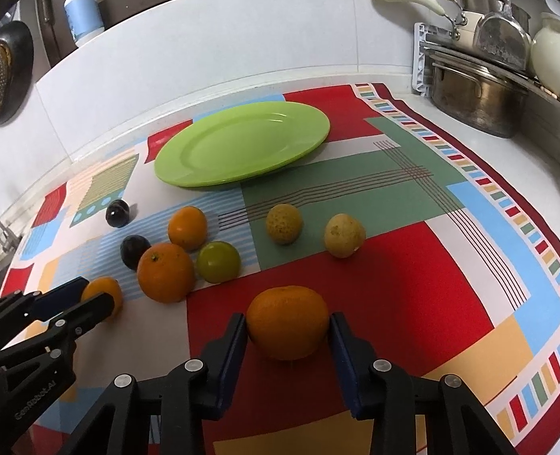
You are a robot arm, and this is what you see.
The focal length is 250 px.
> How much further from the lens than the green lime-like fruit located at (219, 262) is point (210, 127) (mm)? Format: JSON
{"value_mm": 185}
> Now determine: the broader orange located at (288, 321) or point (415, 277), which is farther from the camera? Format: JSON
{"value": "point (415, 277)"}
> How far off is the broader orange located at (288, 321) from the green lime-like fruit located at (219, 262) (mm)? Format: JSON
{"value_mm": 67}
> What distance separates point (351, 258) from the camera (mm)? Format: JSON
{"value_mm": 159}
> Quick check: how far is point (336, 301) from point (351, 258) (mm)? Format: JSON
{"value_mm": 34}
